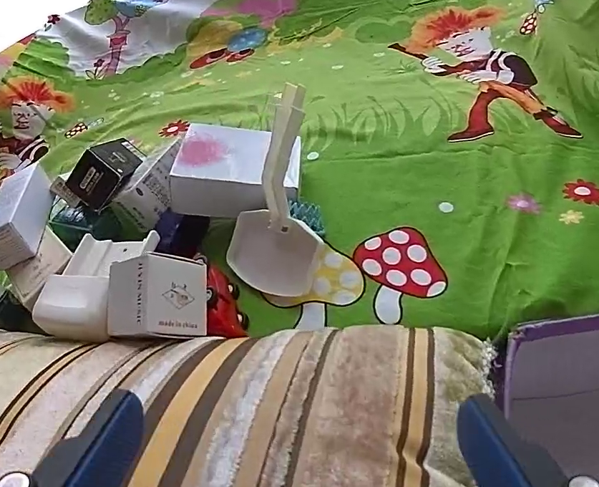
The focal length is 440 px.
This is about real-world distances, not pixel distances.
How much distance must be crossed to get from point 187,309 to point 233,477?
0.112 meters

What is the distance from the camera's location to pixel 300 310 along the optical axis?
260 mm

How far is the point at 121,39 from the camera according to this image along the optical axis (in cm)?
62.0

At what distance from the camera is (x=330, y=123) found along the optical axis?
382 mm

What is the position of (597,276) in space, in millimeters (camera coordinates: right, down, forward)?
(174, 16, 215)

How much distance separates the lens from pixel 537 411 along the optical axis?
0.781 ft

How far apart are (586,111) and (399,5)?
29.9 cm

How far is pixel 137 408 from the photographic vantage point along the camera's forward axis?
10.5 centimetres

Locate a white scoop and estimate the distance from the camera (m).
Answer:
(278,227), 0.270 m

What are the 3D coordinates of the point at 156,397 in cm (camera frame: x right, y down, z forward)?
(-5.6, 5.9, 15.8)

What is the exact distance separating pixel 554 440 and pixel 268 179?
238mm

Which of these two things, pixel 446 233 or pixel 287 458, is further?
pixel 446 233

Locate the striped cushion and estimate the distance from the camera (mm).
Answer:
(267, 472), 125 mm

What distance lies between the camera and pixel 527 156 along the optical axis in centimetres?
30.0

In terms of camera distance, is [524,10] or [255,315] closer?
[255,315]

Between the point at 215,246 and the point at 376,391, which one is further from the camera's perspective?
the point at 215,246

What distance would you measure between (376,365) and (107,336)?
149mm

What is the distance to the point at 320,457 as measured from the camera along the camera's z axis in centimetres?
13.0

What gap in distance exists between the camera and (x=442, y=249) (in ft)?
0.864
